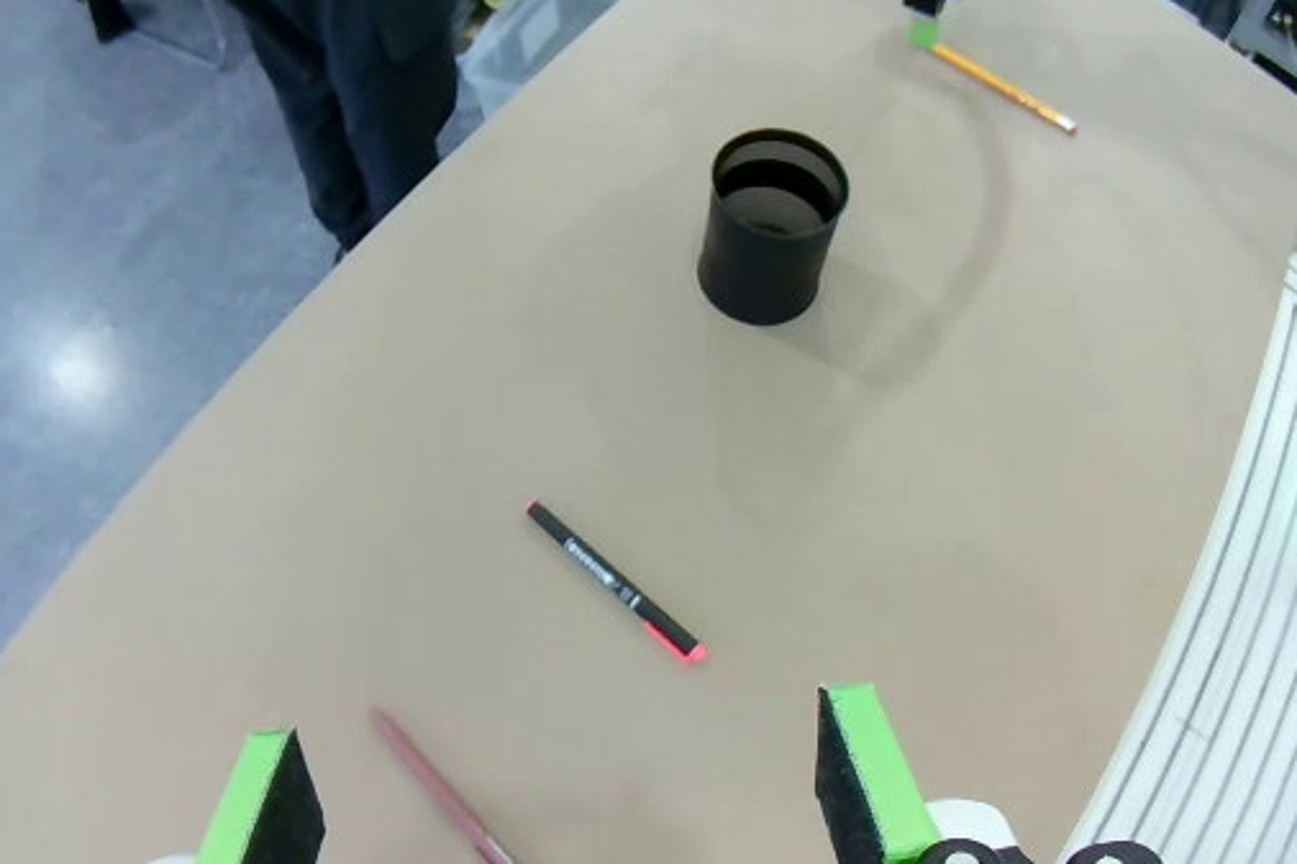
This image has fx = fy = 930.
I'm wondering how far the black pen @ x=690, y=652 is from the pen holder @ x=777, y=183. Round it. 12 inches
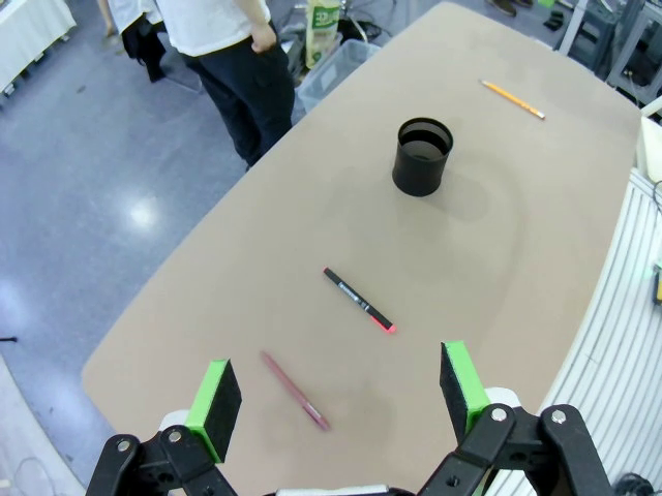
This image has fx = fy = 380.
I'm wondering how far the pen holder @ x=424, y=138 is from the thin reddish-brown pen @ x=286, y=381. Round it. 16 inches
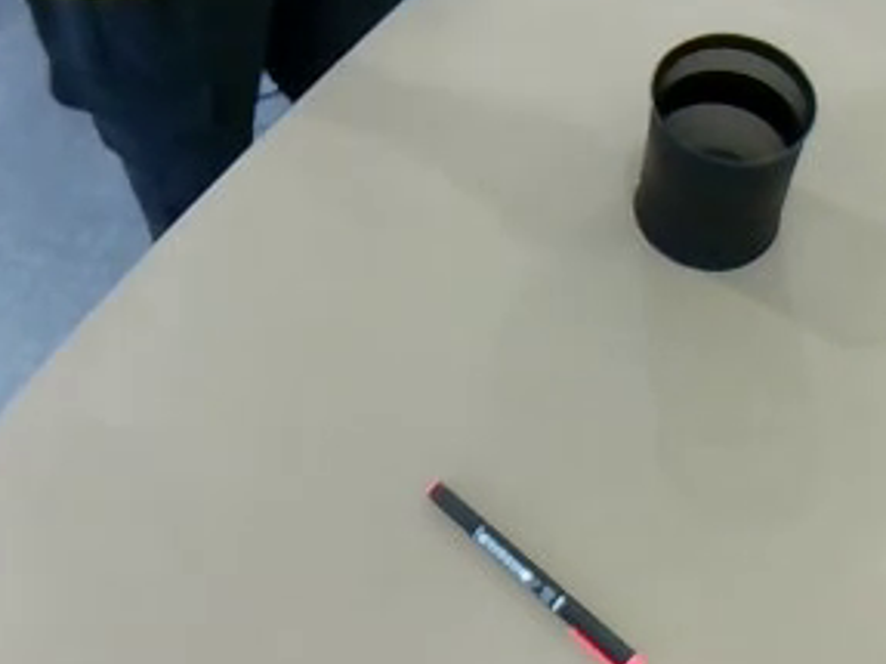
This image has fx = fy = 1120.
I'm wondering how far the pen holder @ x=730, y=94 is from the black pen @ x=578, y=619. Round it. 11 inches
